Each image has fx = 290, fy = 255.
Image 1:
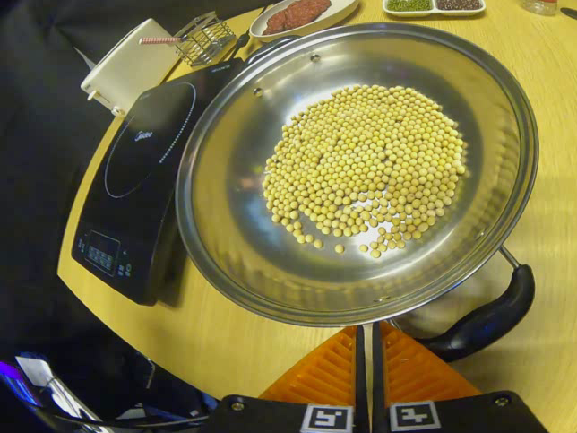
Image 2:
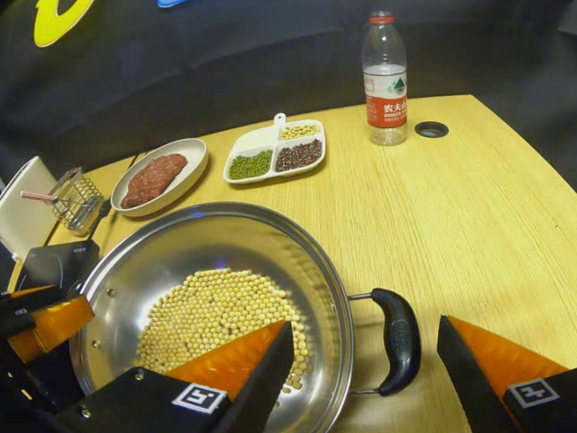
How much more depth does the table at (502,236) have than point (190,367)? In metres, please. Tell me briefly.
0.128 m.

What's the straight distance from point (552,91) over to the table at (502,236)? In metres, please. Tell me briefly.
Somewhere around 0.508 m.

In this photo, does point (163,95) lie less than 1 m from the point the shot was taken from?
Yep

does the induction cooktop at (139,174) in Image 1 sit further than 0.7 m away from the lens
Nope

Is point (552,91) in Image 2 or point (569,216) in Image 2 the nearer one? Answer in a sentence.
The nearer one is point (569,216) in Image 2.

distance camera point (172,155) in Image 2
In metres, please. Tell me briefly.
Maybe 0.522 m.

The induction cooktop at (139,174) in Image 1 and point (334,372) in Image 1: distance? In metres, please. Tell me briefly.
Close to 0.346 m.

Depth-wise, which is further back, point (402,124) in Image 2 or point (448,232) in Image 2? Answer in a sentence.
The farther one is point (402,124) in Image 2.

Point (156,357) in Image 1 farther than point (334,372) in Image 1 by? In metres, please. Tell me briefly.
0.214 m more distance.

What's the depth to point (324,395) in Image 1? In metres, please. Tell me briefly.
Approximately 0.083 m.

